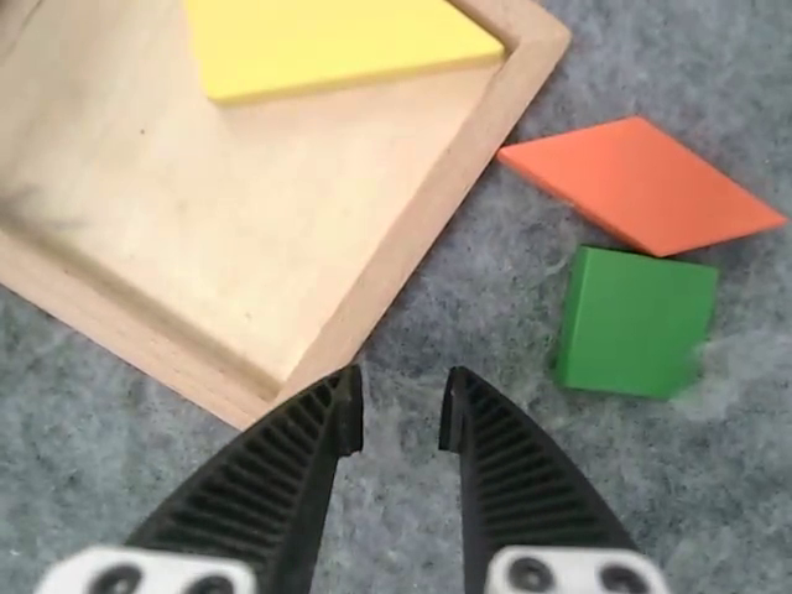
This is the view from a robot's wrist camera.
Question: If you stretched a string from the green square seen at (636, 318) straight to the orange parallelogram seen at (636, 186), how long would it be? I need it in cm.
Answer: 3.3cm

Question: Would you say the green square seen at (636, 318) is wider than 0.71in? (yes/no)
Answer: Yes

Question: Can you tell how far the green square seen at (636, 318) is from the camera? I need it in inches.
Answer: 5.5in

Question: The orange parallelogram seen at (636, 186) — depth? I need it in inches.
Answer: 5.3in

